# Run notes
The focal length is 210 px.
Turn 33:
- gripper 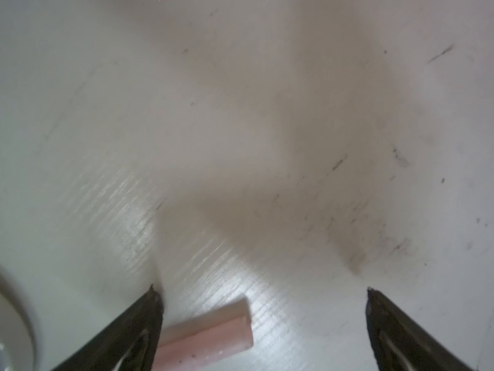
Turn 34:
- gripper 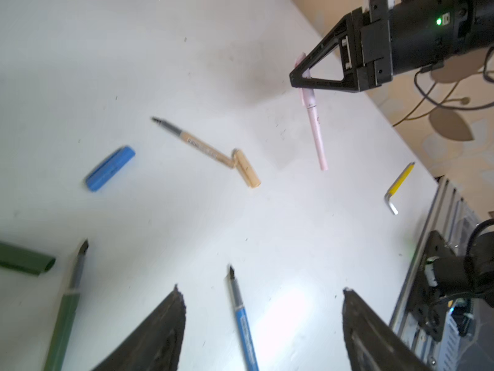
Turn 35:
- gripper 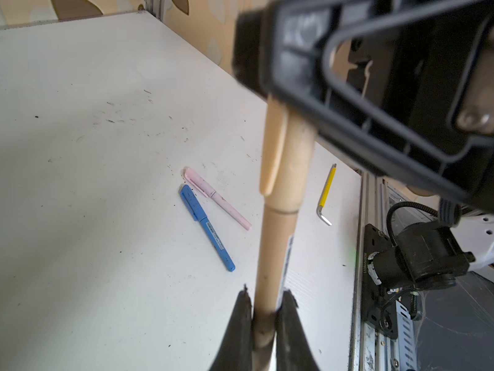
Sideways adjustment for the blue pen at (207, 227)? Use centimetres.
7.9 cm left
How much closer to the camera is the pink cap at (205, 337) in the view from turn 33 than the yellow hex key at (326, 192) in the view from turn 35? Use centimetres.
36.0 cm
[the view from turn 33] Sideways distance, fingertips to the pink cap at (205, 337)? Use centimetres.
2.9 cm left
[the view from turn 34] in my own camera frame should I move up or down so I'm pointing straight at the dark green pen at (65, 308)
down
